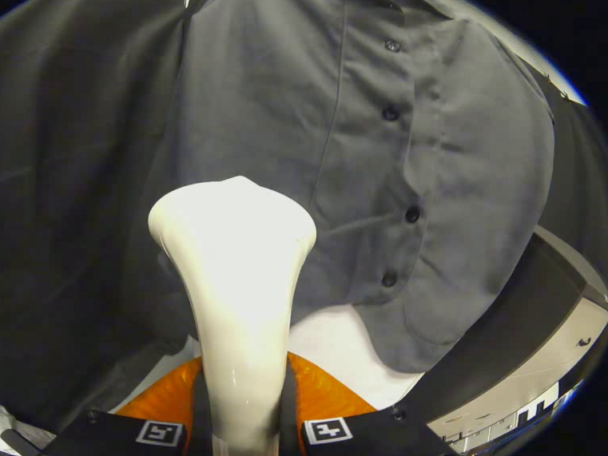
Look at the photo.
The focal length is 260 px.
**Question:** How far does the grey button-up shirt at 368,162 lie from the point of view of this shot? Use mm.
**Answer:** It's about 233 mm away.

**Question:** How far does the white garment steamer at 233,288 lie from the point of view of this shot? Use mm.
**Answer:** It's about 112 mm away.

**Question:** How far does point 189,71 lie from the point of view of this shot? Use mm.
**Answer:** It's about 195 mm away.

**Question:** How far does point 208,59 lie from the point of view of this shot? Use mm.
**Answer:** It's about 196 mm away.

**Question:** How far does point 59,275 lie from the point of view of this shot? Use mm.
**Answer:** It's about 473 mm away.

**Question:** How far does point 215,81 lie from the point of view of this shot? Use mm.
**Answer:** It's about 207 mm away.

